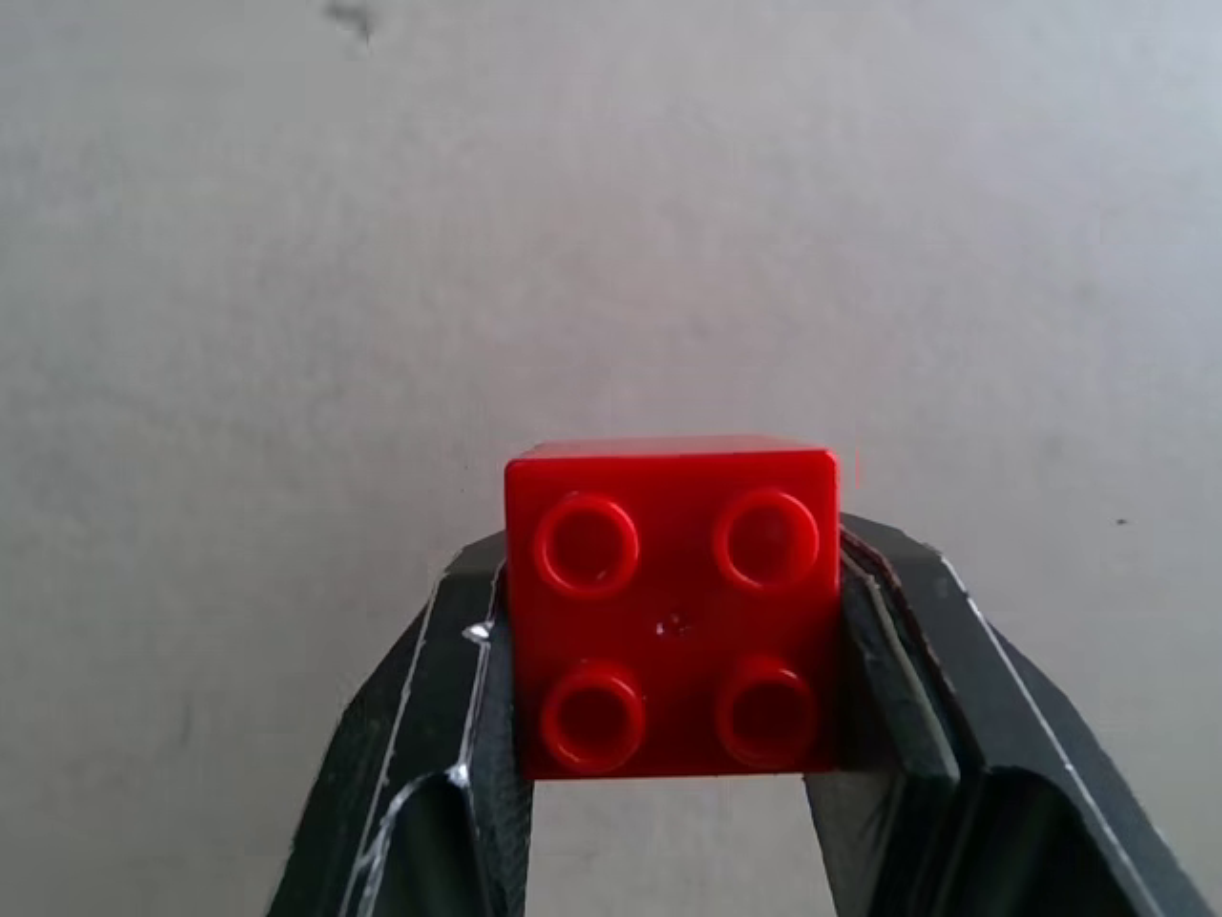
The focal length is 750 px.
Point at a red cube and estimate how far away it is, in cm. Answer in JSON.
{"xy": [676, 562], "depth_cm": 7.1}
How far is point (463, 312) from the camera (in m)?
0.13
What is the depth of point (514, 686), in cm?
7.2
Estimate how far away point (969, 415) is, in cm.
13.3
